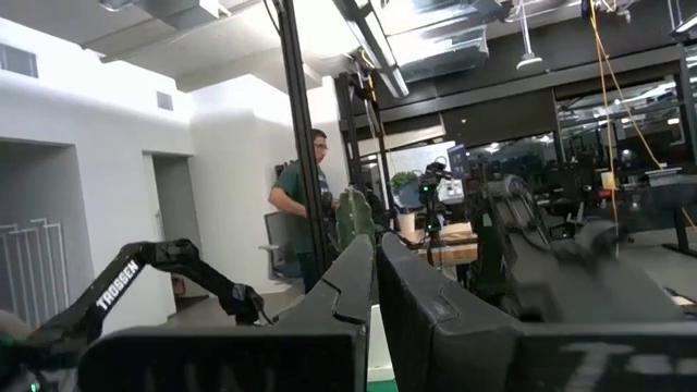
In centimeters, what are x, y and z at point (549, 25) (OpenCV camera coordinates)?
(265.3, -222.1, 459.8)

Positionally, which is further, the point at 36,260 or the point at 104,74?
the point at 104,74

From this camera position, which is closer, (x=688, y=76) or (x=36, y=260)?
(x=36, y=260)

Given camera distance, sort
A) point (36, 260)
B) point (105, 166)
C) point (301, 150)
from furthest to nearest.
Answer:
point (105, 166)
point (36, 260)
point (301, 150)

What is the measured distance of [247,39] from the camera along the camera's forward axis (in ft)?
13.40

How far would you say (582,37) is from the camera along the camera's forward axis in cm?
450.0

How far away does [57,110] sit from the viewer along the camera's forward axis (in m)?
3.46

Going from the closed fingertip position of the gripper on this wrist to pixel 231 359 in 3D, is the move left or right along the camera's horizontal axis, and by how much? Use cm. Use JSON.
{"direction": "left", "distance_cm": 2.2}

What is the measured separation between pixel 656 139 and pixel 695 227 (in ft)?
3.63

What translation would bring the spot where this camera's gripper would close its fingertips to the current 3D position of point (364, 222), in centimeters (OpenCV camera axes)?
(2.1, 3.5, 57.1)

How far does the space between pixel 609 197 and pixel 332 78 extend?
3756 millimetres

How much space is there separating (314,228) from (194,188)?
4523 mm

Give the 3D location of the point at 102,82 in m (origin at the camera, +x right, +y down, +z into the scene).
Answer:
(-2.732, -1.253, 3.901)

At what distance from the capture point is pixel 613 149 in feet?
14.54

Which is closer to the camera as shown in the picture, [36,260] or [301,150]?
[301,150]

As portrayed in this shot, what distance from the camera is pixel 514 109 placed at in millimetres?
4721

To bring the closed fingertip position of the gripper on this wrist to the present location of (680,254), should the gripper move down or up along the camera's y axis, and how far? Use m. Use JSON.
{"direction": "down", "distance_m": 0.584}

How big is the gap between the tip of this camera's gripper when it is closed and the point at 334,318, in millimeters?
51

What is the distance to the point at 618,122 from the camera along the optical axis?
4.42m

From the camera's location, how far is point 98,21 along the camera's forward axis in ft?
11.02

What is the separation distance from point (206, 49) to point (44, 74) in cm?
157.8

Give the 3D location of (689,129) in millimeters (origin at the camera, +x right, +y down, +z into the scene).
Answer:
(4103, -784, 4193)

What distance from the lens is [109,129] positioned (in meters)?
3.89

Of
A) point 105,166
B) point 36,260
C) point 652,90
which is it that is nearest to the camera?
point 36,260

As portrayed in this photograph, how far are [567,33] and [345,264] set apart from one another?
5705 mm

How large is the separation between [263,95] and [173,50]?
1184 mm

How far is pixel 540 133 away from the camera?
182.72 inches
